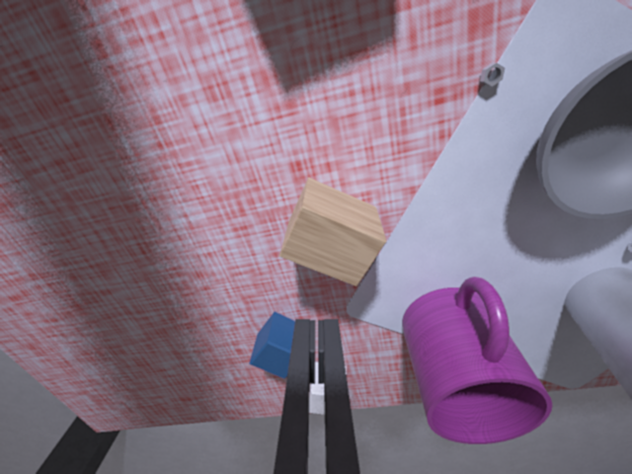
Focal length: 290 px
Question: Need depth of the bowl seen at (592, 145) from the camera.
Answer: The depth of the bowl seen at (592, 145) is 17.2 cm.

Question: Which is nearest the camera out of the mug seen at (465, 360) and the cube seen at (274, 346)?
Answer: Of the mug seen at (465, 360) and the cube seen at (274, 346), the shallower in depth is the mug.

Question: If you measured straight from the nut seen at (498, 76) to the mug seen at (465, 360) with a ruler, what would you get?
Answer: The nut seen at (498, 76) and the mug seen at (465, 360) sit about 16.4 cm from each other.

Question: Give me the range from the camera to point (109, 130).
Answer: The estimated depth of point (109, 130) from the camera is 18.6 cm.

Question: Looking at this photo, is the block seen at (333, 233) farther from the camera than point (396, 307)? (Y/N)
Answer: N

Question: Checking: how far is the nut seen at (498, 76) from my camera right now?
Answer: The photo places the nut seen at (498, 76) at a depth of 15.7 cm.

